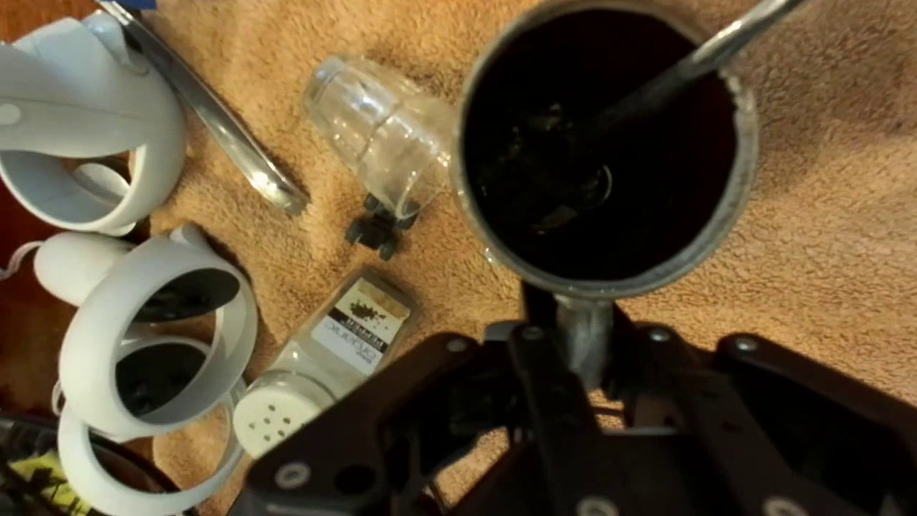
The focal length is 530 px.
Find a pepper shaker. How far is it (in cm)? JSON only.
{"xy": [337, 351], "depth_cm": 21.2}
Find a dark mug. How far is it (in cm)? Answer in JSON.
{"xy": [745, 153], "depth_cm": 12.2}
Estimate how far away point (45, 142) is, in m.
0.209
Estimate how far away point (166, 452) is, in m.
0.349
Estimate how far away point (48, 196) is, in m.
0.269
